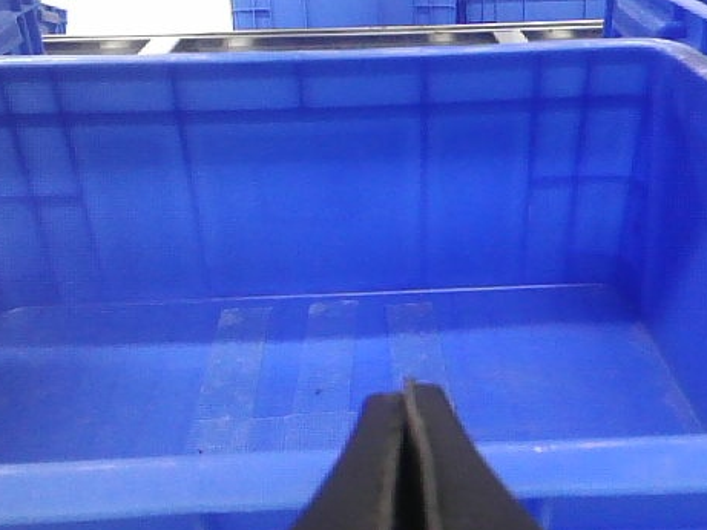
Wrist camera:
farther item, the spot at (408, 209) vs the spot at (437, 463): The spot at (408, 209)
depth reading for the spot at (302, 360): 437 mm
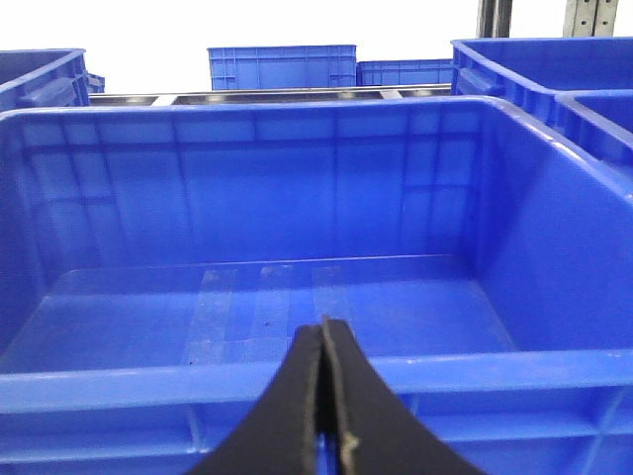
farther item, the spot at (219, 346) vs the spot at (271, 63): The spot at (271, 63)
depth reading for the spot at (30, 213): 431 mm
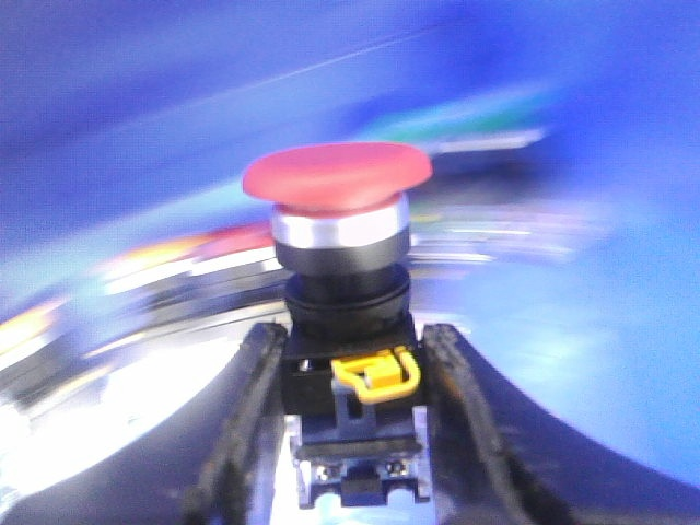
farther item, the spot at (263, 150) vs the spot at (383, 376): The spot at (263, 150)
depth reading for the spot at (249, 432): 80 mm
